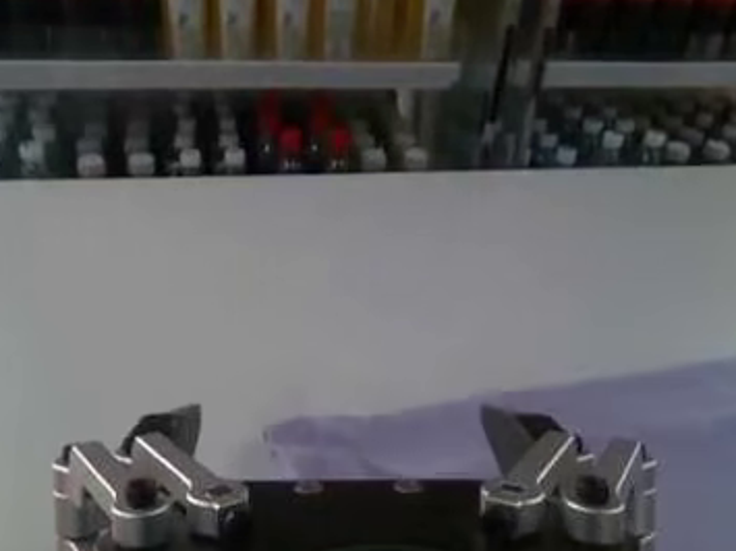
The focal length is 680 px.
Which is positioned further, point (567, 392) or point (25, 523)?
point (567, 392)

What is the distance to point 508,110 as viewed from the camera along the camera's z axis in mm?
972

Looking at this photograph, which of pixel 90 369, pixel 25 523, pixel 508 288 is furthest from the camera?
pixel 508 288

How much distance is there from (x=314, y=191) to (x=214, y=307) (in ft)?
0.487

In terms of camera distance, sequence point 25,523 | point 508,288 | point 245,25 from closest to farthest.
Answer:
point 25,523
point 508,288
point 245,25

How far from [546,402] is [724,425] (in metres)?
0.082

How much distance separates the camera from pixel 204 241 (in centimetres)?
41.2

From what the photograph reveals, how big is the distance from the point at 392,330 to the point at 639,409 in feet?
0.404

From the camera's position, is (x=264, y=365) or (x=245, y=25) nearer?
(x=264, y=365)

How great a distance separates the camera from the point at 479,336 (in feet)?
1.201

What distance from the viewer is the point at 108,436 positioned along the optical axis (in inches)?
11.05

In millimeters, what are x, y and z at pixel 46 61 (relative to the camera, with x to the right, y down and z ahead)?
(-429, -286, 861)

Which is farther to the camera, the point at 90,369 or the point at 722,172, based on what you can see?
the point at 722,172

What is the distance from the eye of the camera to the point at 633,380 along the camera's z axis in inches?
13.88

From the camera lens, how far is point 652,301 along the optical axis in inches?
16.29

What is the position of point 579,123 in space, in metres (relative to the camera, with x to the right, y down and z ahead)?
(0.376, -0.274, 1.247)

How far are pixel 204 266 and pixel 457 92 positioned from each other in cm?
76.2

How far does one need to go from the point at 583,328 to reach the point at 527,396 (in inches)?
2.79

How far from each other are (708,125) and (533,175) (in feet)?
3.231

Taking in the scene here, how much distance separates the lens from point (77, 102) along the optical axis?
1087mm

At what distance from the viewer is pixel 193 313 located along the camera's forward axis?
354 millimetres

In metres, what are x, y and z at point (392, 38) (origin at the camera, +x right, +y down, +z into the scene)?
(0.035, -0.351, 1.001)

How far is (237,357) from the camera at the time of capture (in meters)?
0.331
